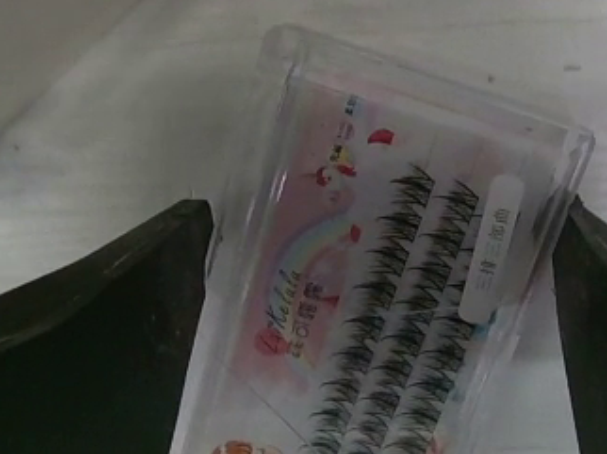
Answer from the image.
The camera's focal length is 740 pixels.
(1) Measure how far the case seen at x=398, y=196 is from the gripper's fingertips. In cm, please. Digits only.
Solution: 1.3
